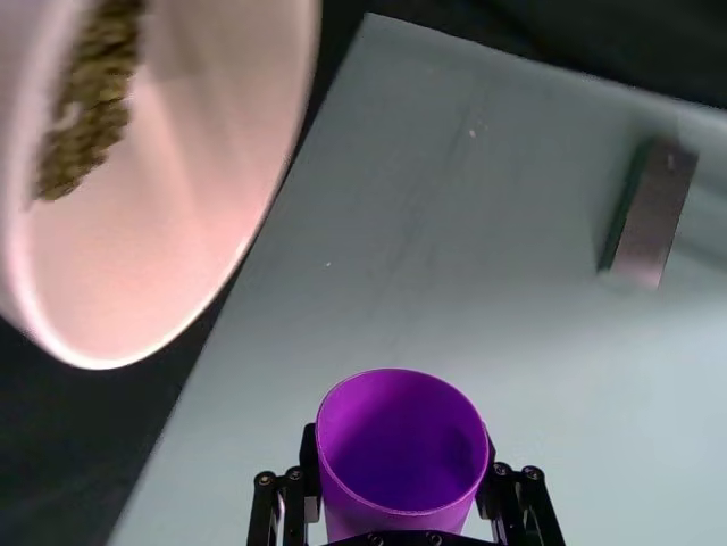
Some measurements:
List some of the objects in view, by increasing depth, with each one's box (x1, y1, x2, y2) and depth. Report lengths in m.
white bowl: [0, 0, 319, 370], 0.150 m
dark rectangular block: [600, 140, 699, 289], 0.783 m

